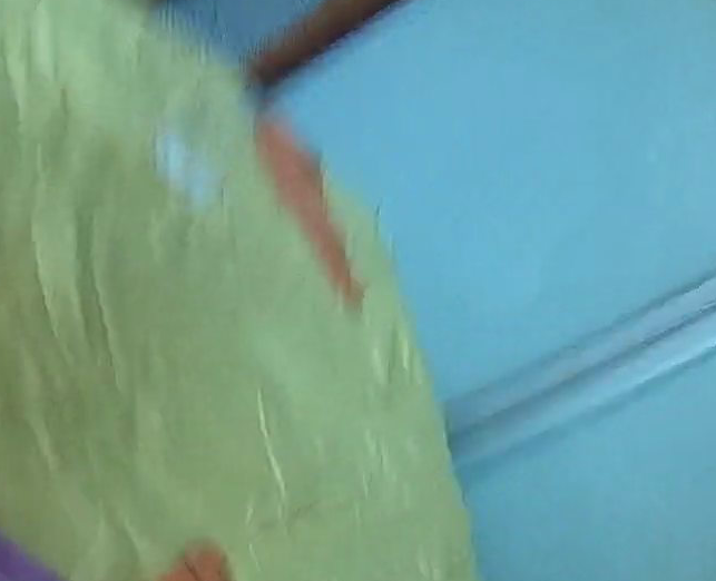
1. depth from camera for pixel (712, 458)
I need it in cm. Format: JSON
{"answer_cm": 78.3}
2. Measured from the camera, is pixel (582, 117) farther than pixel (712, 283)? Format: JSON
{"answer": true}
3. Find the distance between pixel (5, 189) and the camera. I need it in cm. Format: JSON
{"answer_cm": 32.4}
4. Given pixel (660, 470) and pixel (375, 472), return the one closer to the camera. Format: JSON
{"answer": "pixel (375, 472)"}
5. Distance from pixel (582, 117) to pixel (375, 472), in cm? Format: JSON
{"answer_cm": 79.9}
